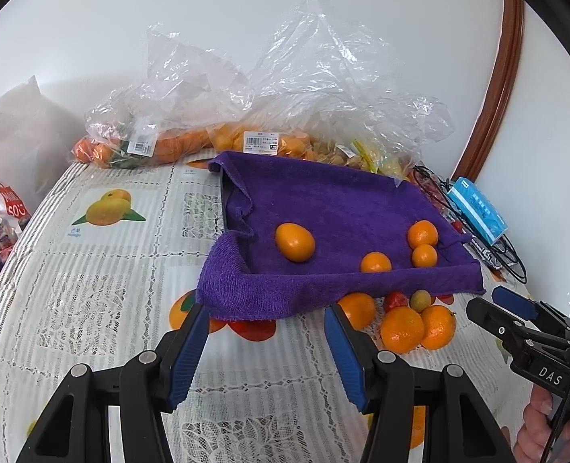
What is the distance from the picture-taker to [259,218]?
26.7 cm

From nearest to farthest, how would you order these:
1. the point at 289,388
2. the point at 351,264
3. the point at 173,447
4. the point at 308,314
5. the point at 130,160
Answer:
the point at 173,447, the point at 289,388, the point at 308,314, the point at 351,264, the point at 130,160

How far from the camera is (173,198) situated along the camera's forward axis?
0.262 metres

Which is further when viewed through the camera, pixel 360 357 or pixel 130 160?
pixel 130 160

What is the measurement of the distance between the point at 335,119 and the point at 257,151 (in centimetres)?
13.5

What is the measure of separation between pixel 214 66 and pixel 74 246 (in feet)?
0.801

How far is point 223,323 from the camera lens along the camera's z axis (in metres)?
0.170

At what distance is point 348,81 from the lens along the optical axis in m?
0.216

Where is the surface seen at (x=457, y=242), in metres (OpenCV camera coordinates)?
(0.257, 0.012, 0.301)

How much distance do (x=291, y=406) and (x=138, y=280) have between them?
0.504 ft

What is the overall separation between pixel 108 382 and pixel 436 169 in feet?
2.715

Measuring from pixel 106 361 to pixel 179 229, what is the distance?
0.474ft

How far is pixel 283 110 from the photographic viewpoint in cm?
33.4

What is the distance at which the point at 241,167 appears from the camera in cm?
31.0

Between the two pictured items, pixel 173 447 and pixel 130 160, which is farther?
pixel 130 160

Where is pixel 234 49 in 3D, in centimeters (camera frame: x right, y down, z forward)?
(-8.4, -33.4, 35.4)

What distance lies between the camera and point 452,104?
496 millimetres

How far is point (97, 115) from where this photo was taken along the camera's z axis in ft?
0.724

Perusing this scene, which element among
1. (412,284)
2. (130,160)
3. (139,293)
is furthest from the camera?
(130,160)

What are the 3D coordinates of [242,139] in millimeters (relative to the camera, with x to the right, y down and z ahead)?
(-65, -148, 370)

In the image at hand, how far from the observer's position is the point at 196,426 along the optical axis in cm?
10.8

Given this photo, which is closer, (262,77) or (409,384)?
(409,384)

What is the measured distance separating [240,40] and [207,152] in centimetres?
22.8
